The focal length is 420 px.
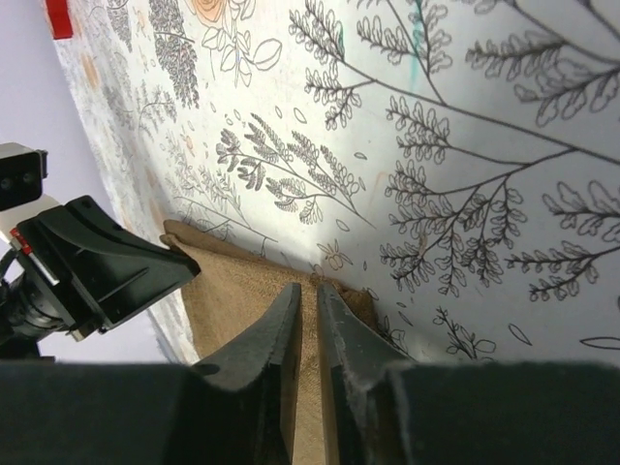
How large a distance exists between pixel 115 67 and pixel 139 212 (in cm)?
20.6

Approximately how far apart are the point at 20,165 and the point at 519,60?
354mm

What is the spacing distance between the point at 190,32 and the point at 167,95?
67 mm

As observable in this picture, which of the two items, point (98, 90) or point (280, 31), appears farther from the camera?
point (98, 90)

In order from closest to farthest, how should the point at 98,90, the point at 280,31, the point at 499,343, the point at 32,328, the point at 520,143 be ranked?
the point at 520,143 → the point at 499,343 → the point at 280,31 → the point at 32,328 → the point at 98,90

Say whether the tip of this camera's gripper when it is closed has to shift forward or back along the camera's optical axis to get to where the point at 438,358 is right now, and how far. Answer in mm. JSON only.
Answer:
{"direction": "back", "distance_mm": 33}

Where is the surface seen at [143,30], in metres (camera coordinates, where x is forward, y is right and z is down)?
(0.235, -0.093, -0.113)

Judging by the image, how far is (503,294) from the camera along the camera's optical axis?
0.090 meters

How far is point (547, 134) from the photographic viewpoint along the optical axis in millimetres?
70

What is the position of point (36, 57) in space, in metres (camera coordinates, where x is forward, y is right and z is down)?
(0.638, -0.418, -0.267)

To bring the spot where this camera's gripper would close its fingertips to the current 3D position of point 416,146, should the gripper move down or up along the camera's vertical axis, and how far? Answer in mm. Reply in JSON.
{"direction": "up", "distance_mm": 40}

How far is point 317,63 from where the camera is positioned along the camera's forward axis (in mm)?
116

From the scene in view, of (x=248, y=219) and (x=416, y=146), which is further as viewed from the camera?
(x=248, y=219)

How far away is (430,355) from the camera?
119 millimetres

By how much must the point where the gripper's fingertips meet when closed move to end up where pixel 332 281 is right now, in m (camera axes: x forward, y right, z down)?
(0.004, 0.008, -0.002)

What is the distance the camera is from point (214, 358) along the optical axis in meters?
0.080

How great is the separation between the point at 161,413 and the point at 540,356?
81 millimetres

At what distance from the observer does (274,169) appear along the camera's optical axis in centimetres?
15.9

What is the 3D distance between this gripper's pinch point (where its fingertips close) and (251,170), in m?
0.060

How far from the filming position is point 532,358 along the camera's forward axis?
0.292 feet

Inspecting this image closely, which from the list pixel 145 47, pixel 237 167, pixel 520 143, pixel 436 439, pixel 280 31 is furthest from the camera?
pixel 145 47

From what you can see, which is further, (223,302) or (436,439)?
(223,302)

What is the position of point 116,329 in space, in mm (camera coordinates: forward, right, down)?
(880, -408, 206)

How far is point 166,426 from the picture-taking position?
1.43 inches

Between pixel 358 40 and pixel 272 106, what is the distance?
5.1 centimetres

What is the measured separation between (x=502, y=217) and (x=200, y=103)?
6.30 inches

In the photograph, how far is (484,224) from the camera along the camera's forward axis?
3.45 inches
